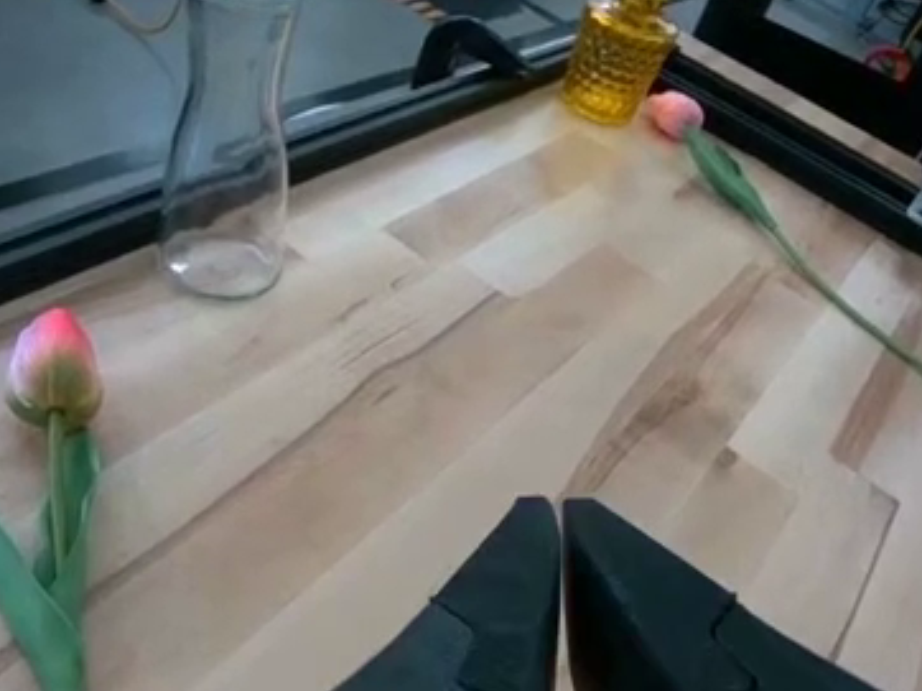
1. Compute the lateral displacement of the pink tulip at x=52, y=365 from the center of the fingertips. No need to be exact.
0.17 metres to the left
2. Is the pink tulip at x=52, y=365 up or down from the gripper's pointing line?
down
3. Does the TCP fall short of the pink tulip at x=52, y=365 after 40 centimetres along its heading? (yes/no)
no
